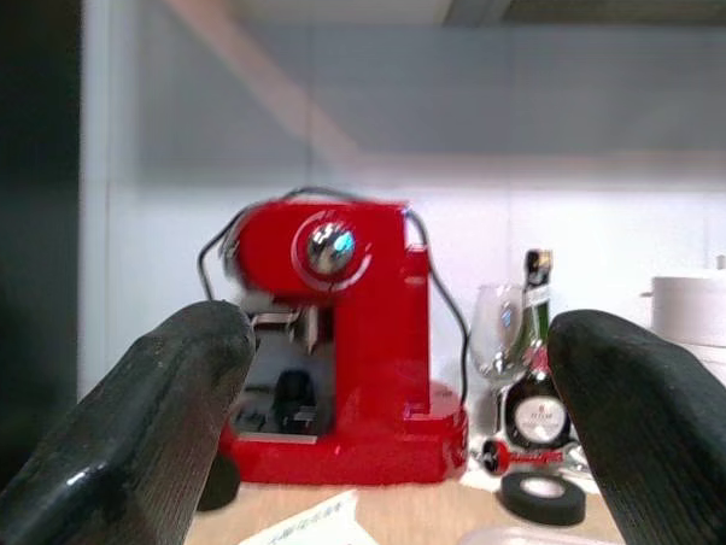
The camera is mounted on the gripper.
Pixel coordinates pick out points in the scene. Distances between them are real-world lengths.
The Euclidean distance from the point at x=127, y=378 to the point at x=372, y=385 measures 42.7 centimetres.
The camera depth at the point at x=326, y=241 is 47.6 centimetres.
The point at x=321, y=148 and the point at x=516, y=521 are 52.5 centimetres apart.
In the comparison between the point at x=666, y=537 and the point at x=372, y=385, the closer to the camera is the point at x=666, y=537.
